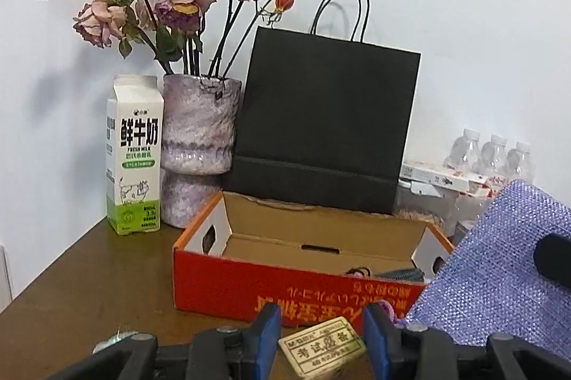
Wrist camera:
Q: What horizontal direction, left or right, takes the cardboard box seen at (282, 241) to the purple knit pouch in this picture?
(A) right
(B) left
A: (A) right
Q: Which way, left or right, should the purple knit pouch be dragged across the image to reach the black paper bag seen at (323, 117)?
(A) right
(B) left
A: (B) left
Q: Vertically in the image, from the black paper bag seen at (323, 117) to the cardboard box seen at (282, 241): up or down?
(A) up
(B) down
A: (B) down
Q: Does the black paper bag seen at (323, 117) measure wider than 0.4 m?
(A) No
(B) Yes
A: (A) No
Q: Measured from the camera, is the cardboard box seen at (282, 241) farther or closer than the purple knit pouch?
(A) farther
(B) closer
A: (A) farther
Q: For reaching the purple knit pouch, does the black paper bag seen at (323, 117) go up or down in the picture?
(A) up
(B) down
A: (B) down
